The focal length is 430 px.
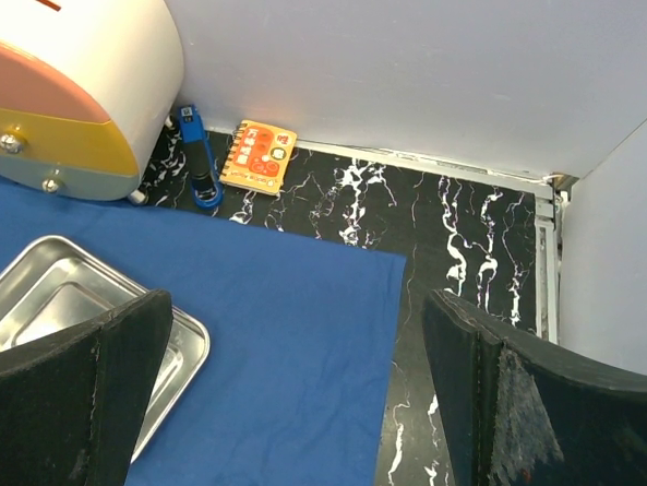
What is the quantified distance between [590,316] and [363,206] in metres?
0.298

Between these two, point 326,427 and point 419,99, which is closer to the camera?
point 326,427

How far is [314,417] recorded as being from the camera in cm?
44.2

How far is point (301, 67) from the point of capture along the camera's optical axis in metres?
0.510

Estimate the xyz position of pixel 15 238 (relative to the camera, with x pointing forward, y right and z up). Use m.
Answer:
(0.512, -0.374, 0.005)

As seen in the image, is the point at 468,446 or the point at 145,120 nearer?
the point at 468,446

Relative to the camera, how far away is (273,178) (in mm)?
566

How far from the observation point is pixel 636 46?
418mm

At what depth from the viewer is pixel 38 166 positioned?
46.9 centimetres

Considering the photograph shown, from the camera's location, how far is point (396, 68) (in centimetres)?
48.9

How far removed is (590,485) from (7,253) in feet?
1.991

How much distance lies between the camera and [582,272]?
53.5 centimetres

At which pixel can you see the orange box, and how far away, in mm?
(259, 158), 577 mm

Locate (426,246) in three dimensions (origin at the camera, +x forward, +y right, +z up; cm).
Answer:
(54.5, 13.0, -0.4)

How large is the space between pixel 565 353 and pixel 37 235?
1.917 ft

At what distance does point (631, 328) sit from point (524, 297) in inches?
4.54

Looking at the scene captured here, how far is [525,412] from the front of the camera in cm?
7.9
